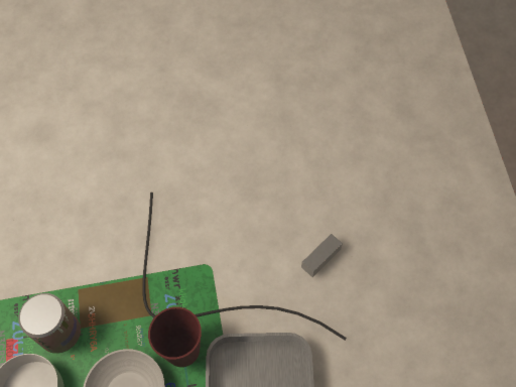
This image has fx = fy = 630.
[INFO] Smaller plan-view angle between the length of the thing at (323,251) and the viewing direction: 46°
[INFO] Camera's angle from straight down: 28°
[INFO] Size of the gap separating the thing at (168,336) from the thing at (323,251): 22.6 cm
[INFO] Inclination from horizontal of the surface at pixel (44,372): 0°
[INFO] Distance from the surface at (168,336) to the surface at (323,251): 31.2 cm
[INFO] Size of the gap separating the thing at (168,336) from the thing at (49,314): 14.1 cm
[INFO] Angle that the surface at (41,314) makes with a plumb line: 90°
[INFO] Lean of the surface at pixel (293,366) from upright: 90°
